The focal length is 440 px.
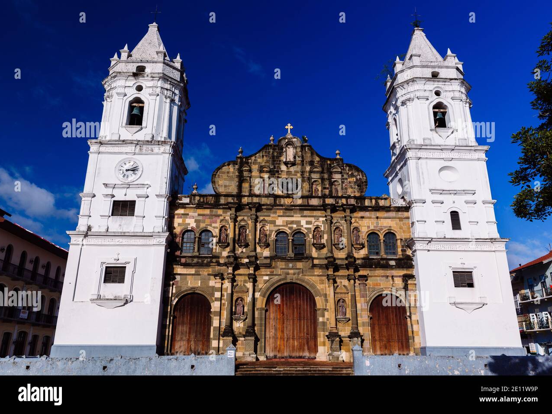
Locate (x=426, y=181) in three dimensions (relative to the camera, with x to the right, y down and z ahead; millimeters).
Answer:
(8762, -1501, 25383)

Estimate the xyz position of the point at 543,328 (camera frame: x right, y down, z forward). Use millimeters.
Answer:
(20586, 9394, 33501)

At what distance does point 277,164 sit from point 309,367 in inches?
472

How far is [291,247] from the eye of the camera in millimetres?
24715

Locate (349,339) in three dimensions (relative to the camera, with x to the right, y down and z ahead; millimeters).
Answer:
(3836, 6917, 22701)

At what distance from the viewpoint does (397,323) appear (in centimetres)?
2342

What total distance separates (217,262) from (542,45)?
17542 millimetres

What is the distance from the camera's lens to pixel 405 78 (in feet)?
91.8

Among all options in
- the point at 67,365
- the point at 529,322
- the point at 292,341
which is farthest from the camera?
the point at 529,322

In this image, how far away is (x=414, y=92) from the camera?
89.3 feet

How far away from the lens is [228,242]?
80.4 ft

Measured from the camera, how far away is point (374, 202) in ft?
85.2

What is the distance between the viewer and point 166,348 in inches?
880

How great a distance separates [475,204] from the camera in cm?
2490

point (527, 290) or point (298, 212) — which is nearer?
point (298, 212)

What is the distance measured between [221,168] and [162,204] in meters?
4.36

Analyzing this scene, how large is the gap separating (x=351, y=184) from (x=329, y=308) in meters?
7.74

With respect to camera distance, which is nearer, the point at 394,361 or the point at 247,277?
the point at 394,361

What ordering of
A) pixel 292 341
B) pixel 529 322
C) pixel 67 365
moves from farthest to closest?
pixel 529 322 > pixel 292 341 > pixel 67 365

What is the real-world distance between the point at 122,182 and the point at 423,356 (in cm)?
1808

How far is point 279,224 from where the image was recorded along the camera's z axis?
82.6ft

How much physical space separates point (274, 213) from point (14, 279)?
1803 cm

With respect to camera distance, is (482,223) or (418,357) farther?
(482,223)
